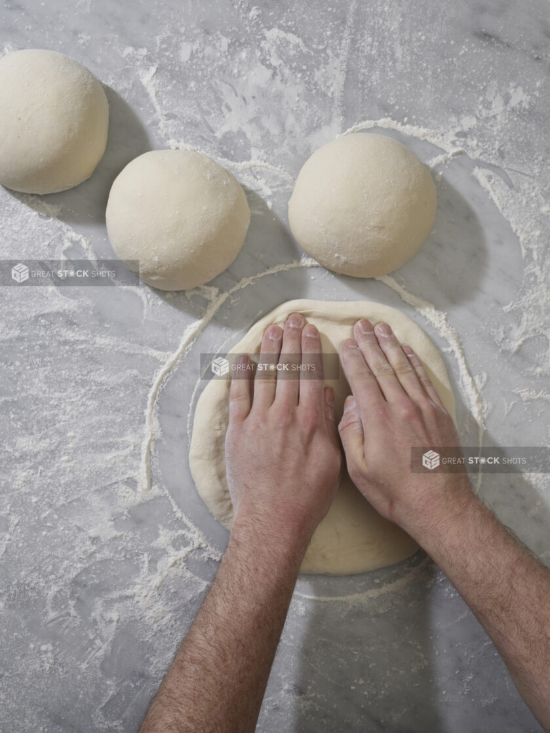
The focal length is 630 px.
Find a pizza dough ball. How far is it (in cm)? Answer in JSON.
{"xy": [363, 204], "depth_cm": 51.3}
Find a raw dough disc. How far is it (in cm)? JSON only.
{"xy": [350, 509], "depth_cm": 55.4}
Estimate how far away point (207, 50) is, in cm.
56.4
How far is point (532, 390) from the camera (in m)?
0.57
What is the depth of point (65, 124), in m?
0.52
